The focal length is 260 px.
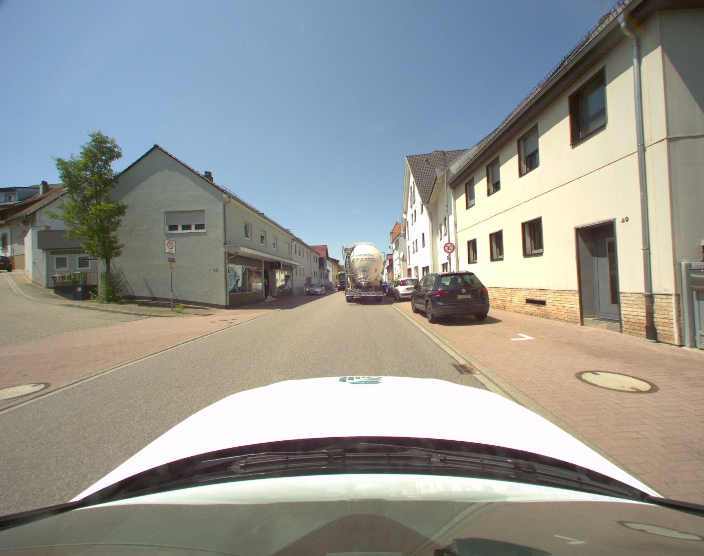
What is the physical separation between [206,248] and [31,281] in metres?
14.2

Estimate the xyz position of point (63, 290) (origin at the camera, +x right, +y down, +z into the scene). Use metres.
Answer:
(-16.97, 0.79, 15.25)

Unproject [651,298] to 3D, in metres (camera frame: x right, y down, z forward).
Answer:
(5.83, 0.43, 5.20)

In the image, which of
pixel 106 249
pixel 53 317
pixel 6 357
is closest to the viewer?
pixel 6 357

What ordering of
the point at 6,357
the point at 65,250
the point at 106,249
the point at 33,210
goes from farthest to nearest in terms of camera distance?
the point at 33,210 > the point at 65,250 > the point at 106,249 > the point at 6,357

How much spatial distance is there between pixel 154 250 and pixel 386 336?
1555 cm

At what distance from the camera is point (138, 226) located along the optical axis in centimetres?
1545

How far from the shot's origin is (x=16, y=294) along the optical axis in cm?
1467

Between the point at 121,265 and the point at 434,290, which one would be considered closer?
the point at 434,290

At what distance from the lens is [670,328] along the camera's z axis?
16.1 ft

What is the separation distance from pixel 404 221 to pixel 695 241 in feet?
92.1

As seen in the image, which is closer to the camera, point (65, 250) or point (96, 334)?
point (96, 334)

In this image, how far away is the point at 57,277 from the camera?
17834 millimetres

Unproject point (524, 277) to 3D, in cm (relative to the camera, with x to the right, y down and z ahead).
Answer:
(569, 5, 897)

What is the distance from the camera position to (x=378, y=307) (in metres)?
14.4

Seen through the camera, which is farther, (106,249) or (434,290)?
(106,249)

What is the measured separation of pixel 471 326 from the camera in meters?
7.55

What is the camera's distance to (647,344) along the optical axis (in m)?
4.95

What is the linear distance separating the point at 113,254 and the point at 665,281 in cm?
2071

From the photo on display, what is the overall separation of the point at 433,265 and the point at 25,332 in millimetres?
20185

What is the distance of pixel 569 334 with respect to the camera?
19.5 feet

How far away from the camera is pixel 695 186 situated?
483 cm

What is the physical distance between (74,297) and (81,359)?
1444 centimetres
